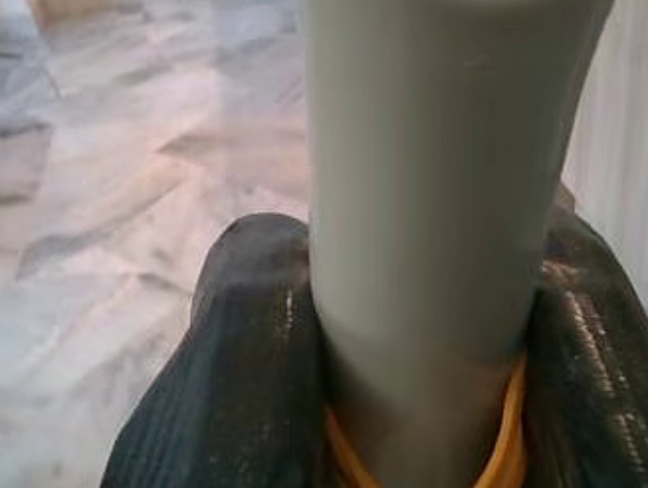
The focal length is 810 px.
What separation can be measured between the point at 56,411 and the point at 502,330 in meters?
1.20

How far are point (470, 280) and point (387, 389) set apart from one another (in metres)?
0.01

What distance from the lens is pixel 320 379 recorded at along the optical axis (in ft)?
0.22

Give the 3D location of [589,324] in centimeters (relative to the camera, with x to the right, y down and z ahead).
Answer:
(2.3, 0.7, 7.0)

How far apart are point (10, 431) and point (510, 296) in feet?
3.95

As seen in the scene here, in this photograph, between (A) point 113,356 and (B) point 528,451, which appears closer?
(B) point 528,451

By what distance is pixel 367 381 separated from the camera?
0.07m

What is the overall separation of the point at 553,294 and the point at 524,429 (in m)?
0.01

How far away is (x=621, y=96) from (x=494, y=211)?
108.6 cm

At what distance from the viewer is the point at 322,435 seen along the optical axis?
0.212 feet

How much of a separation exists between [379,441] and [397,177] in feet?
0.09

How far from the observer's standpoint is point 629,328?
0.239 feet

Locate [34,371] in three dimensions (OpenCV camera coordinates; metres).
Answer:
(-0.437, 0.192, 1.246)

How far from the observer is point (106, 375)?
3.992ft

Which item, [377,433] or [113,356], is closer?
[377,433]

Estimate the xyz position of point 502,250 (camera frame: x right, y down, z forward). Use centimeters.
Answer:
(1.4, 0.1, 6.4)

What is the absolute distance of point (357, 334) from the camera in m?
0.07

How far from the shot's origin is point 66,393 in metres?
1.20

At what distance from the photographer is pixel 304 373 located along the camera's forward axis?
0.07 metres

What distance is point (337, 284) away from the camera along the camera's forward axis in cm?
7.0
